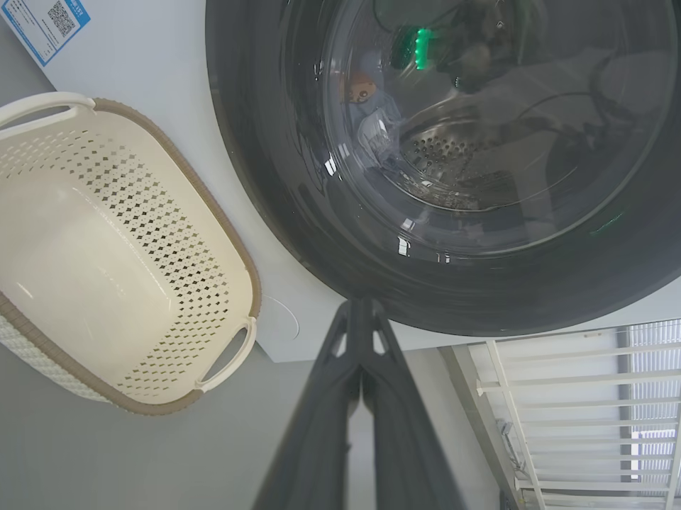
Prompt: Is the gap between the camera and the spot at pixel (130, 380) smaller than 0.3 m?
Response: Nope

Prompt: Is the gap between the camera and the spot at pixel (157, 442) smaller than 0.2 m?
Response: Nope

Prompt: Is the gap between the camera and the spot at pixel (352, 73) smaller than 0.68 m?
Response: Yep

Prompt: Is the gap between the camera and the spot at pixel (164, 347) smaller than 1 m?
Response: Yep

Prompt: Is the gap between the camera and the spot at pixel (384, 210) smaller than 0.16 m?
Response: Nope

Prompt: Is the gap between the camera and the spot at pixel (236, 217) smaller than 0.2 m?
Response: Nope

